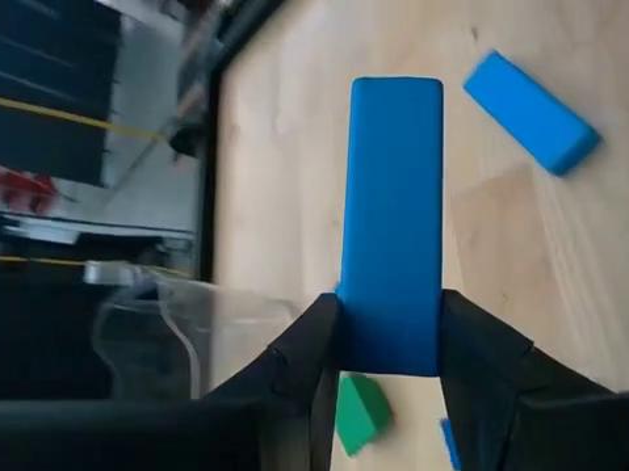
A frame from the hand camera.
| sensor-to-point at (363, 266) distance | 0.100 meters |
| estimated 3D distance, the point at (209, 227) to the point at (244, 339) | 0.201 meters |
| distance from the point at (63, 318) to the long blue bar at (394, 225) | 1.269 meters |
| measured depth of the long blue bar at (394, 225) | 0.101 meters |
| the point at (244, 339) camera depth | 0.311 meters |
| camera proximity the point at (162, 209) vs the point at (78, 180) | the point at (162, 209) |
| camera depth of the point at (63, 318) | 1.156 meters |
